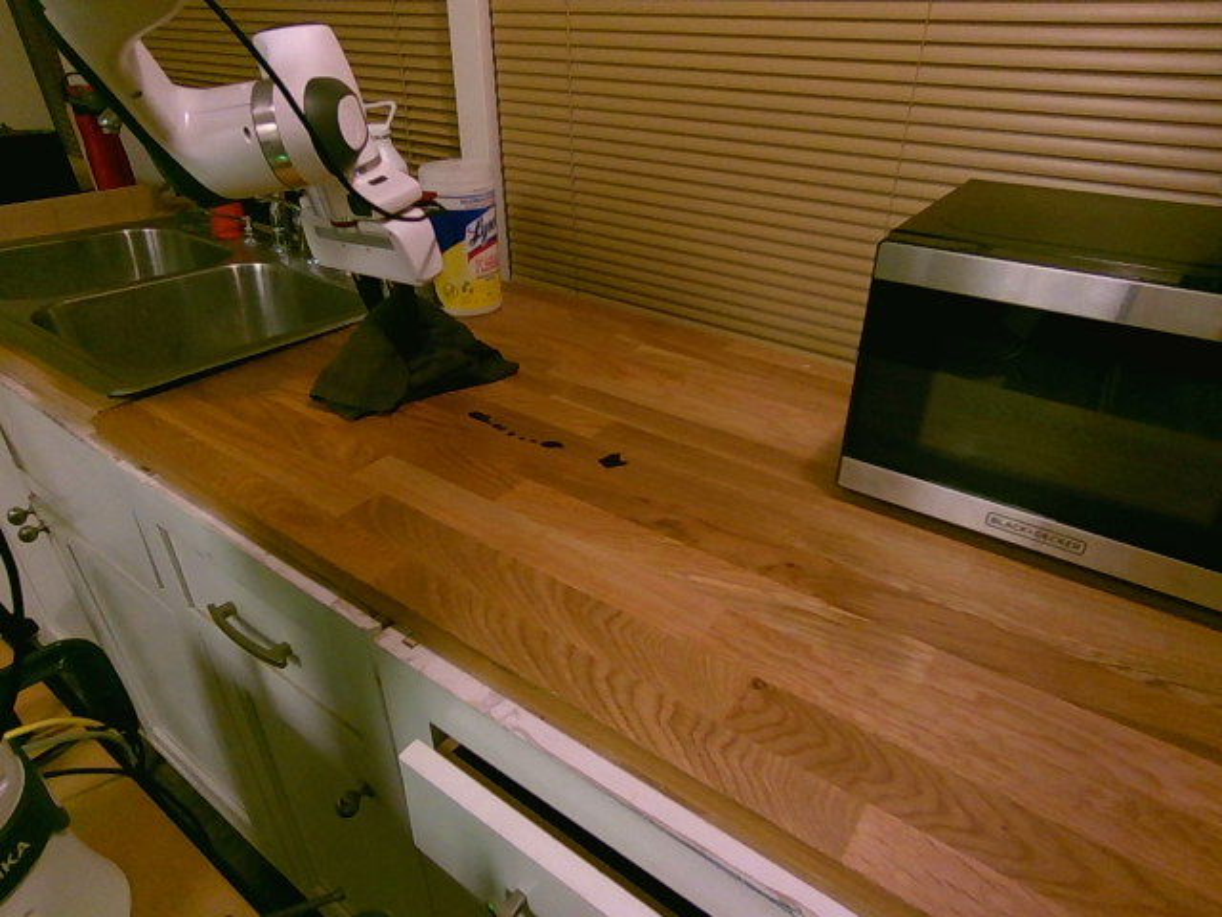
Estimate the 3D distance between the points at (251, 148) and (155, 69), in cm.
8.5
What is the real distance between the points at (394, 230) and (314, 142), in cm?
12.5
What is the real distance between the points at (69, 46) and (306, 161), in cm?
17.9
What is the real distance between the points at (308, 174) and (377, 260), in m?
0.152
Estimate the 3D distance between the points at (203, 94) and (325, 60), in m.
0.114
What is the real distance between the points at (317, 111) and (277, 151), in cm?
5.0
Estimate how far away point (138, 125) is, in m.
0.616
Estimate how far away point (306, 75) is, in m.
0.665
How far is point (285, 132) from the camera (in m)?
0.653
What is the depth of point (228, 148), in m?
0.658
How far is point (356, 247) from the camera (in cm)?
83.9
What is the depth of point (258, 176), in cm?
67.8
